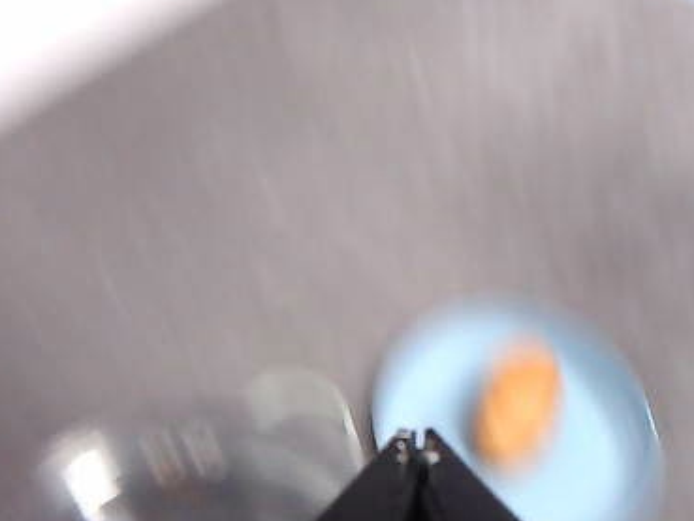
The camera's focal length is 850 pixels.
Q1. Find the depth of point x=358, y=192. In mm, please.
A1. 790 millimeters

Q2. 300 millimeters — is point x=518, y=296 closer than that to the camera? Return a boolean.
A2. False

Q3. Is point x=506, y=365 more in the foreground than point x=23, y=87? Return a boolean.
A3. True

Q4. Please tell me the depth of point x=548, y=420 as seen from the camera. In mm, please.
A4. 593 millimeters

Q5. how far apart point x=347, y=262 and point x=506, y=365
In mm, please.
A5. 190 millimeters

Q6. Which is farther out, point x=347, y=262 or point x=0, y=94?
A6. Point x=0, y=94

